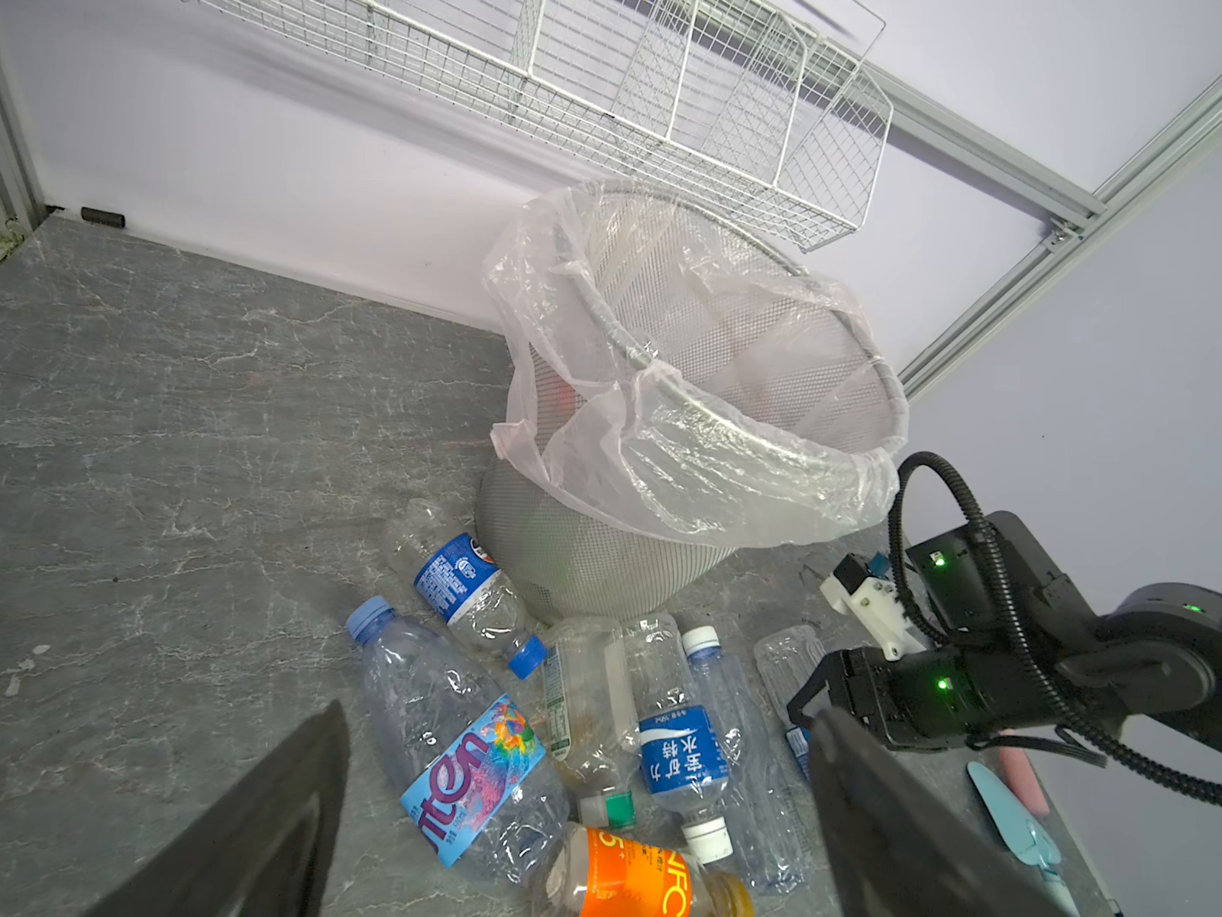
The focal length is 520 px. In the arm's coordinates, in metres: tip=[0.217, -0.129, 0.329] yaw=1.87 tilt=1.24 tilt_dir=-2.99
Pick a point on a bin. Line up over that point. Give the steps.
Bin: pixel (574, 555)
Spot straight below the gripper: (350, 899)
Offset right in the picture ≈ 0.101 m
Offset up in the picture ≈ 0.184 m
Picture right, in the arm's axes = (cos(yaw), sin(yaw)) = (cos(1.87), sin(1.87)) = (-0.295, 0.956)
Picture up, in the arm's axes = (-sin(yaw), cos(yaw)) = (-0.956, -0.295)
Move = offset right · picture right + offset up · picture up = 0.101 · (-0.295, 0.956) + 0.184 · (-0.956, -0.295) = (-0.206, 0.042) m
Goal = tip + move = (0.217, -0.129) + (-0.206, 0.042) = (0.011, -0.087) m
Distance to move = √((-0.206)² + 0.042²) = 0.210 m
Lined up to begin with (within 0.02 m)? 0.210 ≥ 0.02, so no
